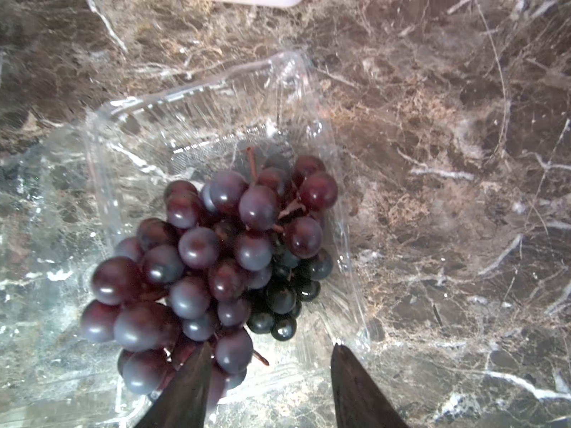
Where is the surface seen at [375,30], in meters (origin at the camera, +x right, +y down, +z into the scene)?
(0.071, -0.135, 0.200)

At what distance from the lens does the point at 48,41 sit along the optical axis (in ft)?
0.62

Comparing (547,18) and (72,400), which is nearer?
(72,400)

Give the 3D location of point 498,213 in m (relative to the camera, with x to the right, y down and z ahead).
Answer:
(0.166, 0.000, 0.200)

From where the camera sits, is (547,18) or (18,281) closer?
(18,281)

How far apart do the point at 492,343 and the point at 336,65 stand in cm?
23.8

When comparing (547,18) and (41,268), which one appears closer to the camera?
(41,268)

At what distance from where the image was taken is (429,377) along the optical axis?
0.638ft

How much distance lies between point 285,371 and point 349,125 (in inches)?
7.48

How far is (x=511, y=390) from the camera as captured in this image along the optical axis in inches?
7.73

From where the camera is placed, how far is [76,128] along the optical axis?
0.617ft

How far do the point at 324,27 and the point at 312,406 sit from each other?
0.28 meters

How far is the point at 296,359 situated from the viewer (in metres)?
0.19

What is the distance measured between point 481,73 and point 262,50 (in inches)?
6.81

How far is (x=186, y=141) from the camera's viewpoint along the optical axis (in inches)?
7.55

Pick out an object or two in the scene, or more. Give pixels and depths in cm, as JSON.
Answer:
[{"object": "punnet", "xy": [196, 88], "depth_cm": 19.3}]

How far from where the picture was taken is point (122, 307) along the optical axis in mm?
115

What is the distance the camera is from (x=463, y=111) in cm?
20.1
